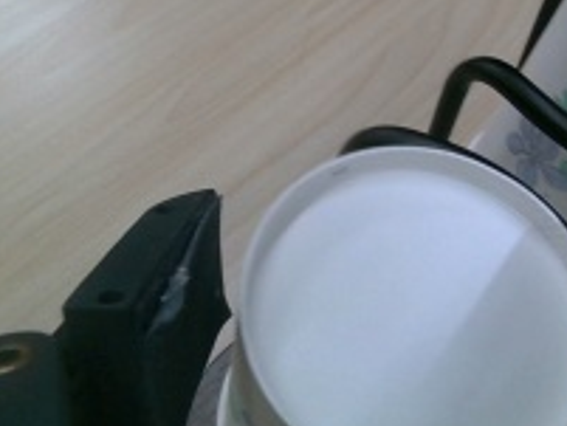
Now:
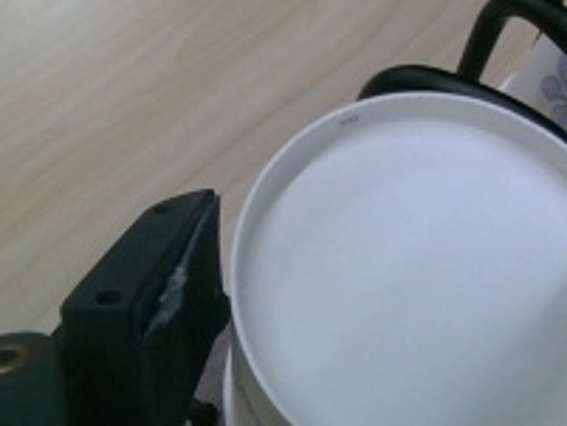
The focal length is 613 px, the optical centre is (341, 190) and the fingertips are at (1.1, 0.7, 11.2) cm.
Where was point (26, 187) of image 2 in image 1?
[23, 243]
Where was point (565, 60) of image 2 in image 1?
[524, 120]
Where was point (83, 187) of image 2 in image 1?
[78, 242]
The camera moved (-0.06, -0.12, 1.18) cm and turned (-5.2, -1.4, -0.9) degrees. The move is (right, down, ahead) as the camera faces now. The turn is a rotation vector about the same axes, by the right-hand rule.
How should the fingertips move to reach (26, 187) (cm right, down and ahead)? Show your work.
Match in image 1: (23, 243)
Lens distortion: small, but the point shifts too little to triangulate reliably
Depth ~ 23.5 cm
Right of the camera = (x - centre x) * depth / focal length = (26 - 341) * 23.5 / 613 = -12.1 cm
Down from the camera = (y - centre y) * depth / focal length = (187 - 190) * 23.5 / 613 = -0.1 cm
Offset = (right, down, depth) - fingertips = (-12.1, -0.1, 23.5) - (1.1, 0.7, 11.2) = (-13.2, -0.8, 12.3) cm
Between the fingers? no
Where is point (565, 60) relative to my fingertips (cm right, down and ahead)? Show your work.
Match in image 1: (524, 120)
Lens distortion: small
With the camera's turn undone = (524, 120) rotated by (5.2, 1.4, 0.9) degrees = (545, 65)
Parallax in x = 545 - 565 = -20 px
Pixels from centre = 545 - 341 = 204 px
Depth = (focal length * move right - pixels from centre * move ahead) / parallax = (613 * (-0.06) - 204 * 1.18) / (-20) = (-36.78 - 240.72) / (-20) = -277.5 / (-20) = 13.9 cm
Right of the camera = (x - centre x) * depth / focal length = (565 - 341) * 13.9 / 613 = 5.1 cm
Down from the camera = (y - centre y) * depth / focal length = (60 - 190) * 13.9 / 613 = -2.9 cm
Offset = (right, down, depth) - fingertips = (5.1, -2.9, 13.9) - (1.1, 0.7, 11.2) = (4.0, -3.6, 2.7) cm
Between the fingers? no
